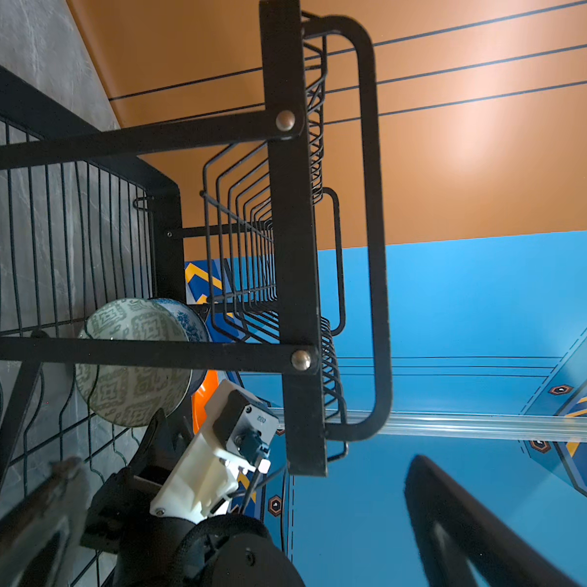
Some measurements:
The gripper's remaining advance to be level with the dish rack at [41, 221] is 23.7 cm.
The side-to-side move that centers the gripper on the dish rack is 18.7 cm to the left.
